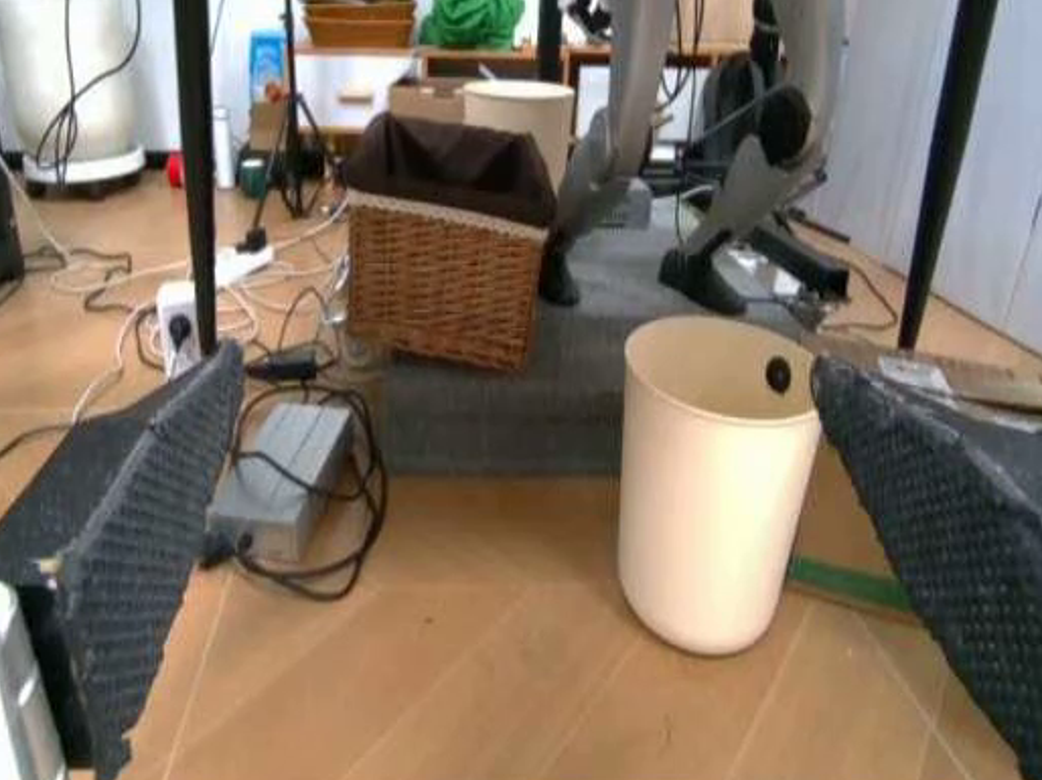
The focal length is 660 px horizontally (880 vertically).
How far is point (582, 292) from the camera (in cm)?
134.3
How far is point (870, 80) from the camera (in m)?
1.915
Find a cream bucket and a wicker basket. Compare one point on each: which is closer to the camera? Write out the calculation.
Cream bucket: at (710, 477), depth: about 67.9 cm
Wicker basket: at (444, 262), depth: about 101.2 cm
Comparison: 67.9 < 101.2
Closer: cream bucket
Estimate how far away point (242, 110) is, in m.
2.629
